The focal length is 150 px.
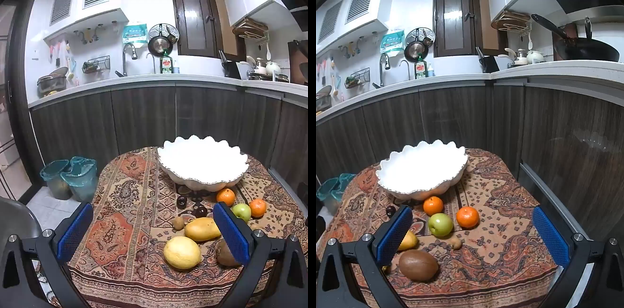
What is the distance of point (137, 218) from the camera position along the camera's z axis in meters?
0.292

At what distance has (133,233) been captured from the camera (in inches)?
10.10

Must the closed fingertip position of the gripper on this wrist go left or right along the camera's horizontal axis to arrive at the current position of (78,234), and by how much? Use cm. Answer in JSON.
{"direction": "left", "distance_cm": 4.8}

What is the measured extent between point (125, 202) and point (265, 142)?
2.245 ft

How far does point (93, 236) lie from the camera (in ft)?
0.805

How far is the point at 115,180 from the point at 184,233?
0.847 feet

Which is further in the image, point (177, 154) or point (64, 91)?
point (64, 91)

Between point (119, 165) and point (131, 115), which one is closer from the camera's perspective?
point (119, 165)

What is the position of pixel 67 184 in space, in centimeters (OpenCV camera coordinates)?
(-60.8, 20.6, 87.8)

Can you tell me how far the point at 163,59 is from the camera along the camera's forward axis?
3.550 ft

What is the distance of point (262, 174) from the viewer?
1.310 ft

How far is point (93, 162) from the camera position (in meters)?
1.028

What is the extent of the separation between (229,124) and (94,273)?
0.991 m

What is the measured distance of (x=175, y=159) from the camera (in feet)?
1.605

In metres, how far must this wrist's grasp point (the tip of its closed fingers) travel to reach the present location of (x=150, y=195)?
0.243

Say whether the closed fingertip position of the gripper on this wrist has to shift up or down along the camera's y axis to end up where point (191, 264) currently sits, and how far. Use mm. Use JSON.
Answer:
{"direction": "down", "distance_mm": 121}

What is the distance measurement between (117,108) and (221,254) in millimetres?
900

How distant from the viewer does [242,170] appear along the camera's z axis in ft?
1.161

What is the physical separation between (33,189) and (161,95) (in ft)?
4.666

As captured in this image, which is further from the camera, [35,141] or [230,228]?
[35,141]

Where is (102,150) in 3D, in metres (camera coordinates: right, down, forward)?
(-0.374, -0.027, 1.019)

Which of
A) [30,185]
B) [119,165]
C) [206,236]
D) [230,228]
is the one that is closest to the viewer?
[230,228]

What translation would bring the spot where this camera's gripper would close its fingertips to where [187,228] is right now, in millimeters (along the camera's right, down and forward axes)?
(62, 93, 105)

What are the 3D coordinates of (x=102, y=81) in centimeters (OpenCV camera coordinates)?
(-31.4, -45.4, 78.3)

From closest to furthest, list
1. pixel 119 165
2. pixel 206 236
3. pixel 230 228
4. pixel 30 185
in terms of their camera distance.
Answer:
pixel 230 228, pixel 206 236, pixel 119 165, pixel 30 185

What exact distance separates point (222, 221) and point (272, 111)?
67.4 centimetres

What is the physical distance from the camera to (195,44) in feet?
3.652
